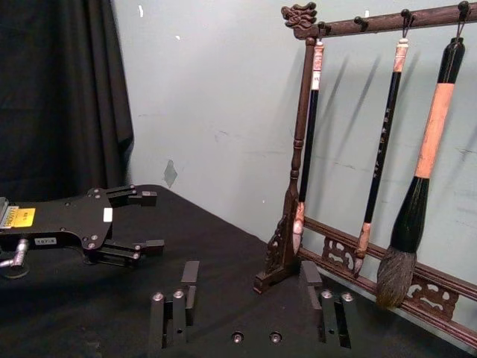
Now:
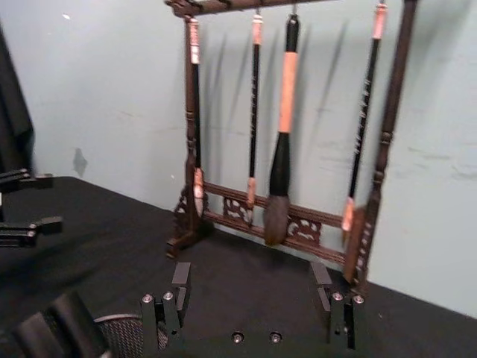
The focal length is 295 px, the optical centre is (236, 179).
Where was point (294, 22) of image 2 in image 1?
[456, 47]
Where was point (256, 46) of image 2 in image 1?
[398, 74]
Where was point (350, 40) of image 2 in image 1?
out of view
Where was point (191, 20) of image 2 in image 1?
[316, 43]
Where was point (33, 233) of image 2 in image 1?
[137, 255]
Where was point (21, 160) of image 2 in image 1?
[120, 166]
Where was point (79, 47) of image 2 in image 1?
[185, 66]
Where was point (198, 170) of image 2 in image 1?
[301, 204]
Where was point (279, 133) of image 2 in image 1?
[414, 177]
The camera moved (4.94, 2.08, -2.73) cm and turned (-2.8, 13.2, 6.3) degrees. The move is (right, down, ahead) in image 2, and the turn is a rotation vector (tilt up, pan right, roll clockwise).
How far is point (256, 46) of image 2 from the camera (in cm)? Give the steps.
Same point in image 1: (398, 74)
Lens distortion: small
Corrected for the turn = (398, 74) rotated by (2.8, -13.2, -6.3) degrees = (309, 55)
Shift in x = 309 − 256 = 53 px
Pixels from centre = 309 − 236 = 73 px
Depth = (focal length × move right − pixels from centre × move ahead) / shift = (295 × 4.94 − 73 × (-2.73)) / 53 = (1457.3 − (-199.29)) / 53 = 1656.59 / 53 = 31.3 cm
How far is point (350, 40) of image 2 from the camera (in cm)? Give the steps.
Same point in image 1: out of view, so can't triangulate
Estimated depth ≈ 32.3 cm
